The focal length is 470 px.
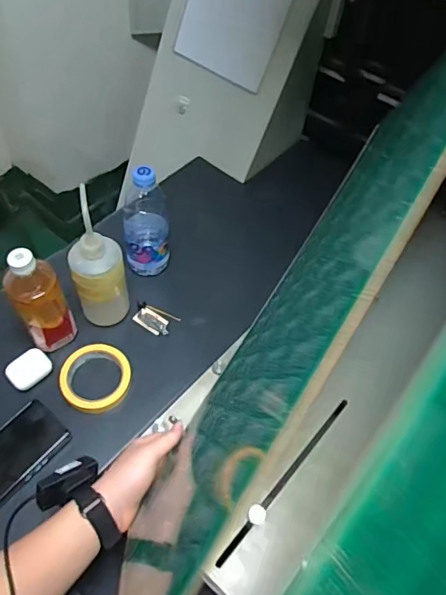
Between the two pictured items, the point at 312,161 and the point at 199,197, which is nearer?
the point at 199,197

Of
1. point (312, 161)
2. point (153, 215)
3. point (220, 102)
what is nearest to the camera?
point (153, 215)

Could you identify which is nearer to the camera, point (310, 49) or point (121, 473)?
point (121, 473)

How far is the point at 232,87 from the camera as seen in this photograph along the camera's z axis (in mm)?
886

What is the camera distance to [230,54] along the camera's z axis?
2.864 ft

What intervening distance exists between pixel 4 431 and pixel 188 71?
728mm

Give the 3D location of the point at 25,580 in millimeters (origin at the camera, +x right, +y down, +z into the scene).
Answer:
(-182, 259, 422)

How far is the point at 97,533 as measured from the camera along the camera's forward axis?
0.48m

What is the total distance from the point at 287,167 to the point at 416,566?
79.4cm

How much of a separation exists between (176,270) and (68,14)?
1144 millimetres

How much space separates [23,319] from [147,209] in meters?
0.23

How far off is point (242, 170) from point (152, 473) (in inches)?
24.03

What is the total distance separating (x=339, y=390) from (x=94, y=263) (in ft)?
1.26

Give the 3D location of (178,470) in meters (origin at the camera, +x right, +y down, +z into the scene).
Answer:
(-0.052, 0.196, 0.534)

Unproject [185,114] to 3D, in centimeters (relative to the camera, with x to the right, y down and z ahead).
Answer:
(-7.9, -37.0, 94.7)

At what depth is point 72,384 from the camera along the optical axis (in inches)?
26.26

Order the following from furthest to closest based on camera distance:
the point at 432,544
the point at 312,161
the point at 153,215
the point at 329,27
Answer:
the point at 312,161 > the point at 329,27 > the point at 153,215 > the point at 432,544

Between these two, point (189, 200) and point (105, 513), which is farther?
point (189, 200)

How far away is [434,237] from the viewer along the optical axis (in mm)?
837

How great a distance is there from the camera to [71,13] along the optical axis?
4.870 ft

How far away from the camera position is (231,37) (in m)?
0.86

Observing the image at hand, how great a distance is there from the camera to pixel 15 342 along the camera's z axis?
0.66 m

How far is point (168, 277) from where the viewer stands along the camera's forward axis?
830 millimetres
